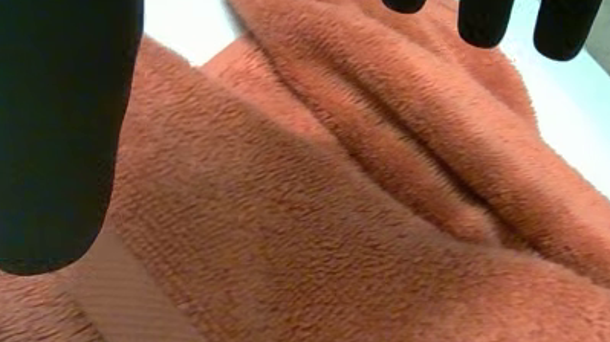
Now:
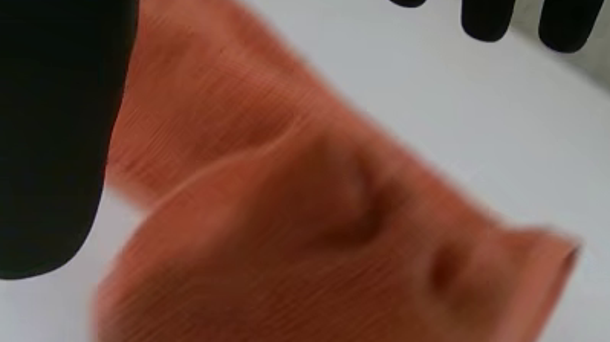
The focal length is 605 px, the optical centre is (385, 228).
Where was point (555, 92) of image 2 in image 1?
out of view
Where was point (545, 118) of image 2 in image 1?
out of view
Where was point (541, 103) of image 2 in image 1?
out of view
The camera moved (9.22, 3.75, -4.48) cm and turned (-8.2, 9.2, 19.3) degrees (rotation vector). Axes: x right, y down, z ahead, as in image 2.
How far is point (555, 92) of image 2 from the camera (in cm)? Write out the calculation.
Same point in image 1: out of view, so can't triangulate
Estimated depth ≈ 58.2 cm
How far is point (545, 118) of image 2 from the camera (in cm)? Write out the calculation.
Same point in image 1: out of view, so can't triangulate
Estimated depth ≈ 53.1 cm
